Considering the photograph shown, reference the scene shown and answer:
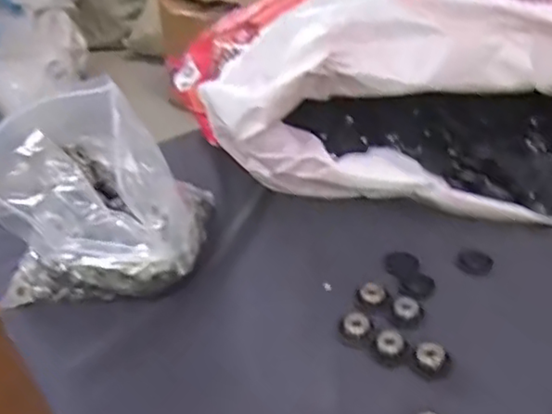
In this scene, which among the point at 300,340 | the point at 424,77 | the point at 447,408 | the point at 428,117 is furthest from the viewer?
the point at 428,117

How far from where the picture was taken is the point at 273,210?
2.383 ft

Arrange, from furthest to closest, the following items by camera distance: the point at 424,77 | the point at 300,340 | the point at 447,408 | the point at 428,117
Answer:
1. the point at 428,117
2. the point at 424,77
3. the point at 300,340
4. the point at 447,408

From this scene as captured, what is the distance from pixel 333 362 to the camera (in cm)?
53.5

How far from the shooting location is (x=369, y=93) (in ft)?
2.19

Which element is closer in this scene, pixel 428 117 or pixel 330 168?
pixel 330 168

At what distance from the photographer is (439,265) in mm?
634

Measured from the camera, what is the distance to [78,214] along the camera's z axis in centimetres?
61.5

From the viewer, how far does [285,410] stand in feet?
1.62

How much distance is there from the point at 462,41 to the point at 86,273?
414mm

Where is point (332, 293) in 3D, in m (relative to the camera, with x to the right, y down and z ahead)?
(0.052, 0.080, 0.605)

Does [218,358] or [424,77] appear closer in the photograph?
[218,358]

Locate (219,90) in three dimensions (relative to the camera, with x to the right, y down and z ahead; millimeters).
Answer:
(-59, -121, 681)

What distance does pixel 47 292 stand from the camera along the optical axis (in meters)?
0.61

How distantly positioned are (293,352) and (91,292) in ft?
0.68

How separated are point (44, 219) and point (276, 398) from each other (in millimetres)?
287

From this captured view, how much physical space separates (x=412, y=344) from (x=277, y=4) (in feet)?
1.68

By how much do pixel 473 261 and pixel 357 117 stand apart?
231mm

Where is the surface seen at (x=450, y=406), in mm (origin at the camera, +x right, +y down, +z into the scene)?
(131, 150, 491)

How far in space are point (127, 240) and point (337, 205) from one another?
0.25m

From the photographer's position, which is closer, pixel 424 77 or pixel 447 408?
pixel 447 408

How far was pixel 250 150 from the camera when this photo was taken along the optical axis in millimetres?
668

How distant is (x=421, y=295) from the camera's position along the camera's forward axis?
0.60 m
